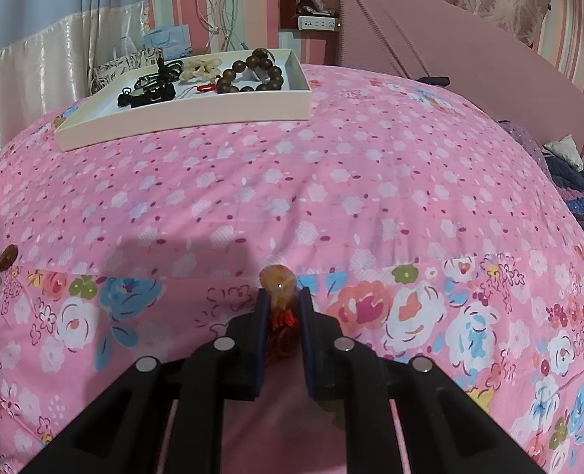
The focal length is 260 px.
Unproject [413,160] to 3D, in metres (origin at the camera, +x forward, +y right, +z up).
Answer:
(0.200, 0.107, 0.066)

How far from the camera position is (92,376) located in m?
0.087

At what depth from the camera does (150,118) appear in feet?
0.721

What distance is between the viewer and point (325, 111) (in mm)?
255

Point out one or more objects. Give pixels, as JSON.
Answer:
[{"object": "red knotted cord", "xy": [281, 329]}]

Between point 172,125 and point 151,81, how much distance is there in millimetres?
242

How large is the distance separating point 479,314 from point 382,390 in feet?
0.331

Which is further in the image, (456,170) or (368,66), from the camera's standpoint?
(368,66)

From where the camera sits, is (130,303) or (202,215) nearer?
(130,303)

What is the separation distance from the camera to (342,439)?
81 millimetres

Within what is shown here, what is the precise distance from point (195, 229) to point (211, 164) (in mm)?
68

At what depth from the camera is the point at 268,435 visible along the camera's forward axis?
0.082 m

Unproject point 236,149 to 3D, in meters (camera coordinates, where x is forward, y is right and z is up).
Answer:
(0.209, -0.047, 0.075)

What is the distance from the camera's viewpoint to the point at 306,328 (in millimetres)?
91

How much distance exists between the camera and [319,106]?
0.261 meters

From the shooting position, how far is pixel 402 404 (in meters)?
0.063

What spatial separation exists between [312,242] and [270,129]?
5.47 inches

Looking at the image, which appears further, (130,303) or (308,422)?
(130,303)
